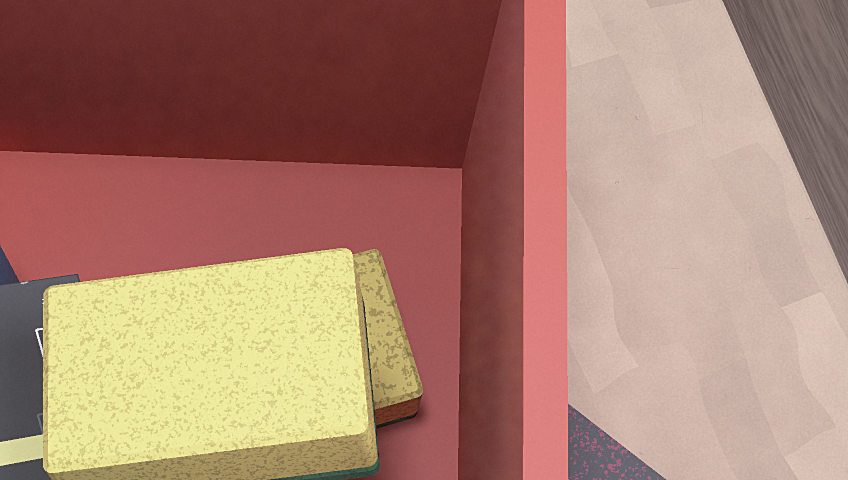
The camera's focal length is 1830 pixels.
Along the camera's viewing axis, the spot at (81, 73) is 63.3 centimeters out.
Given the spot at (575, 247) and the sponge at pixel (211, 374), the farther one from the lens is the spot at (575, 247).
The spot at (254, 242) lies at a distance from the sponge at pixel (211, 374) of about 20.3 centimeters.
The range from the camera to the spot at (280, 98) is 65.2 centimeters.
